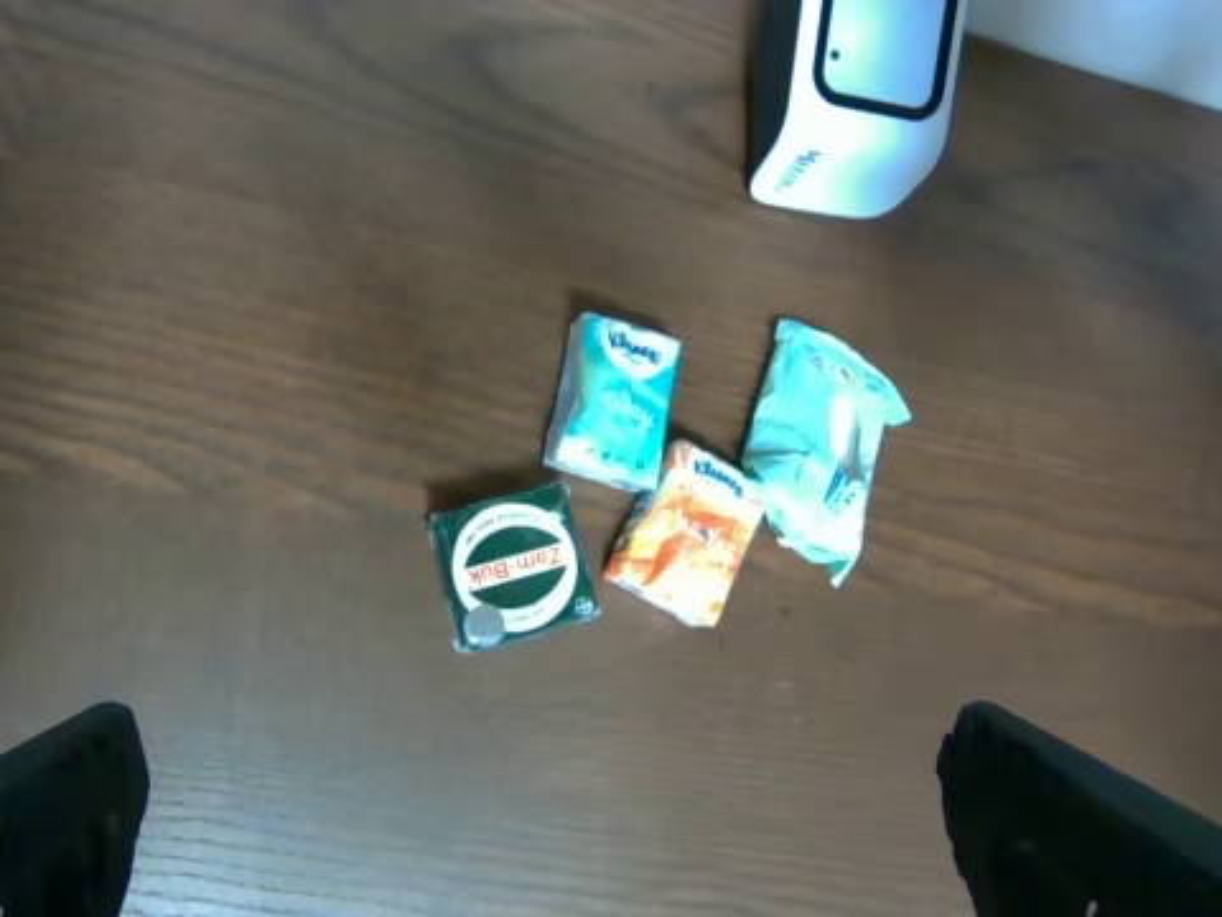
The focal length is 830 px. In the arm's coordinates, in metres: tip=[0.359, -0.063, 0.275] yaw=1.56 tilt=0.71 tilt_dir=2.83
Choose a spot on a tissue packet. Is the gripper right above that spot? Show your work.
Tissue packet: pixel (826, 408)
Going straight down, the gripper lands at: (375, 672)
Offset right in the image ~ 0.205 m
Offset up in the image ~ 0.125 m
Image right, in the arm's axes = (cos(yaw), sin(yaw)) = (cos(1.56), sin(1.56)) = (0.011, 1.000)
Image up, in the arm's axes = (-sin(yaw), cos(yaw)) = (-1.000, 0.011)
Move = offset right * image right + offset up * image up = 0.205 * (0.011, 1.000) + 0.125 * (-1.000, 0.011) = (-0.123, 0.206) m
Target = tip + move = (0.359, -0.063) + (-0.123, 0.206) = (0.236, 0.143) m
Distance to move = sqrt((-0.123)**2 + 0.206**2) = 0.240 m
Lined up (within 0.02 m)? 0.240 >= 0.02, so no
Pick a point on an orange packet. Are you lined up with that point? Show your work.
Orange packet: pixel (691, 526)
Going straight down, the gripper lands at: (375, 672)
Offset right in the image ~ 0.135 m
Offset up in the image ~ 0.066 m
Image right, in the arm's axes = (cos(yaw), sin(yaw)) = (cos(1.56), sin(1.56)) = (0.011, 1.000)
Image up, in the arm's axes = (-sin(yaw), cos(yaw)) = (-1.000, 0.011)
Move = offset right * image right + offset up * image up = 0.135 * (0.011, 1.000) + 0.066 * (-1.000, 0.011) = (-0.065, 0.136) m
Target = tip + move = (0.359, -0.063) + (-0.065, 0.136) = (0.294, 0.073) m
Distance to move = sqrt((-0.065)**2 + 0.136**2) = 0.151 m
Lined up (within 0.02 m)? 0.151 >= 0.02, so no
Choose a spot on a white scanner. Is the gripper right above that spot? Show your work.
White scanner: pixel (854, 54)
Going straight down, the gripper lands at: (375, 672)
Offset right in the image ~ 0.209 m
Offset up in the image ~ 0.294 m
Image right, in the arm's axes = (cos(yaw), sin(yaw)) = (cos(1.56), sin(1.56)) = (0.011, 1.000)
Image up, in the arm's axes = (-sin(yaw), cos(yaw)) = (-1.000, 0.011)
Move = offset right * image right + offset up * image up = 0.209 * (0.011, 1.000) + 0.294 * (-1.000, 0.011) = (-0.292, 0.212) m
Target = tip + move = (0.359, -0.063) + (-0.292, 0.212) = (0.067, 0.149) m
Distance to move = sqrt((-0.292)**2 + 0.212**2) = 0.361 m
Lined up (within 0.02 m)? 0.361 >= 0.02, so no
